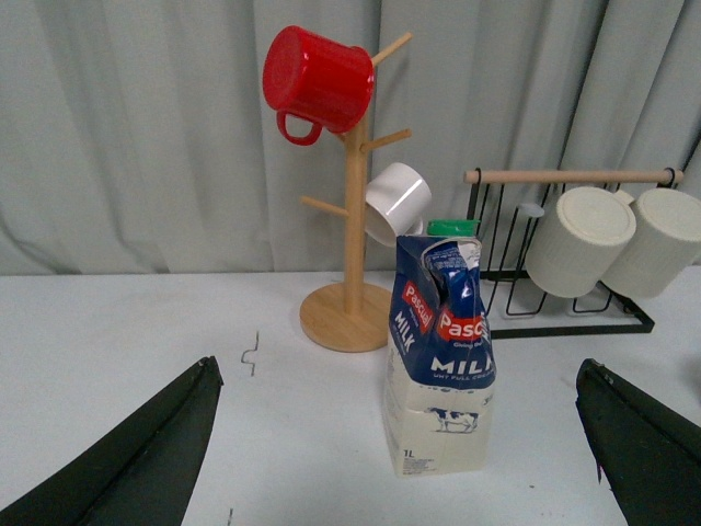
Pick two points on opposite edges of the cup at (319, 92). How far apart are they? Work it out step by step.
Real size ≈ 9.1 cm
Edges: (263, 73), (366, 109)
Size in pixels = √((366 - 263)² + (109 - 73)²) = 109 px
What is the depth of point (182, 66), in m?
0.444
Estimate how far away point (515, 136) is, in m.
0.508
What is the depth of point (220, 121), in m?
0.481
